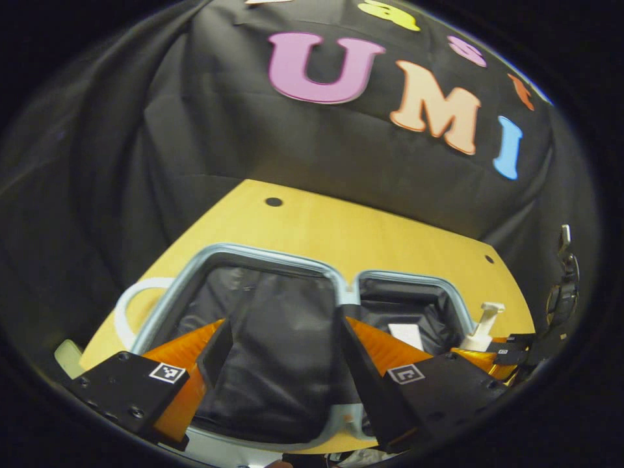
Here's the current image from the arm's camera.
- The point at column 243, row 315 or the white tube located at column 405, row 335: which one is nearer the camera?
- the point at column 243, row 315
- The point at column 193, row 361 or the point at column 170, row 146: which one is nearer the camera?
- the point at column 193, row 361
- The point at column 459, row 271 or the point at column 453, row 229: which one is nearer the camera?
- the point at column 459, row 271
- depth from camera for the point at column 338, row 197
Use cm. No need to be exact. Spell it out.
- sixty-nine centimetres
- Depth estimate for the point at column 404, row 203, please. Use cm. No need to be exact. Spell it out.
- sixty-seven centimetres
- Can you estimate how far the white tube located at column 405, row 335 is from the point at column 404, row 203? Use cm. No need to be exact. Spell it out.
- fifty-two centimetres
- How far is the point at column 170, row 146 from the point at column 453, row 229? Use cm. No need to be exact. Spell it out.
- one hundred twelve centimetres
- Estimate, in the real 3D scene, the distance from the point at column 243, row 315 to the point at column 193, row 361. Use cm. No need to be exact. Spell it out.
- seventeen centimetres
